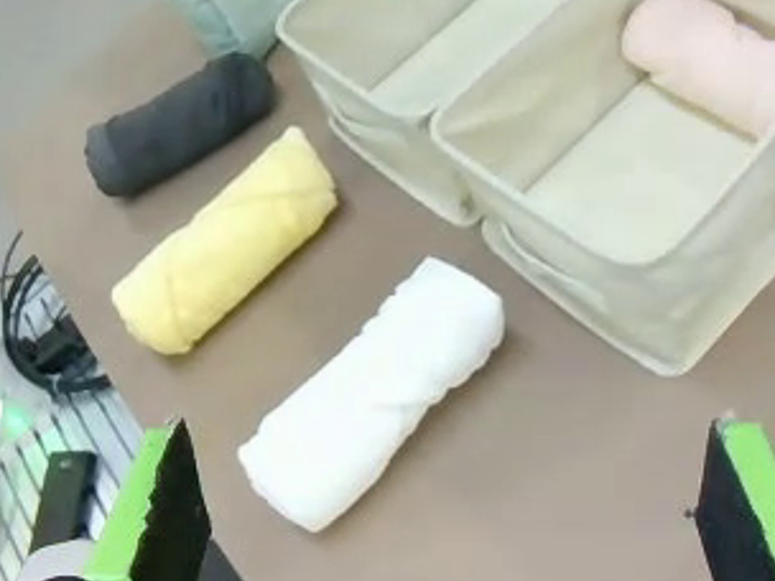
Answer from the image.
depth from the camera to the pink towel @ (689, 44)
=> From the lens, the pink towel @ (689, 44) is about 71.4 centimeters away.
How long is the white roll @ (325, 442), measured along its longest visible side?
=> In the real world, the longest dimension of the white roll @ (325, 442) is about 21.5 centimeters.
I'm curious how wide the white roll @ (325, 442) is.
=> The real width of the white roll @ (325, 442) is roughly 7.5 centimeters.
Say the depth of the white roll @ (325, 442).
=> The camera is separated from the white roll @ (325, 442) by 61.8 centimeters.
